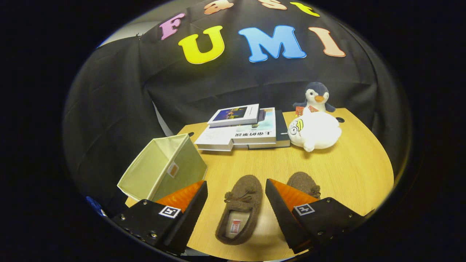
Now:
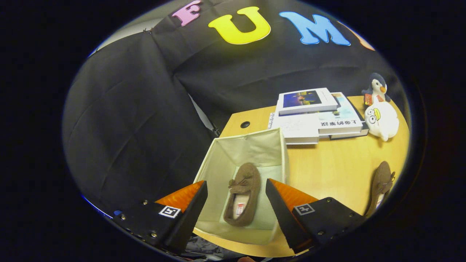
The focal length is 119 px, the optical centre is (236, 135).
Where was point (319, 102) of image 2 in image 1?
[242, 116]
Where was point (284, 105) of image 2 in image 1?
[214, 119]
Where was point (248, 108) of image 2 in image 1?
[198, 121]
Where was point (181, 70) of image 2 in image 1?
[151, 81]
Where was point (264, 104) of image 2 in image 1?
hidden
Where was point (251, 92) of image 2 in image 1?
[200, 107]
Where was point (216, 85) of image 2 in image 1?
[175, 99]
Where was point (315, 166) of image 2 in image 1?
[225, 169]
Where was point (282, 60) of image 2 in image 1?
[229, 80]
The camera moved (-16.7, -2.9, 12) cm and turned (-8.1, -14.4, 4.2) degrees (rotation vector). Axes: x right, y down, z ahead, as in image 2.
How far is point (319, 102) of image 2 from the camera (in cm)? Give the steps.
In image 1: (242, 116)
Lens distortion: too large to triangulate
Estimated depth ~ 35.3 cm
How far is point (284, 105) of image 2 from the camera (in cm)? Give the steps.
In image 1: (214, 119)
Lens distortion: too large to triangulate
Estimated depth ~ 43.8 cm
